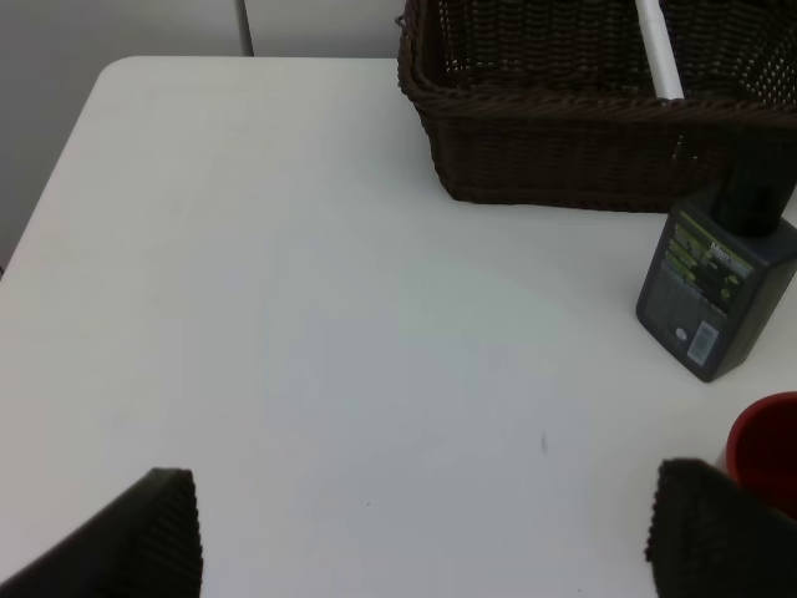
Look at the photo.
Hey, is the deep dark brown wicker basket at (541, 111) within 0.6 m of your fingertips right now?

yes

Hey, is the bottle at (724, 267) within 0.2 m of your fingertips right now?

no

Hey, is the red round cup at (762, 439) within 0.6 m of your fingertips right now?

yes

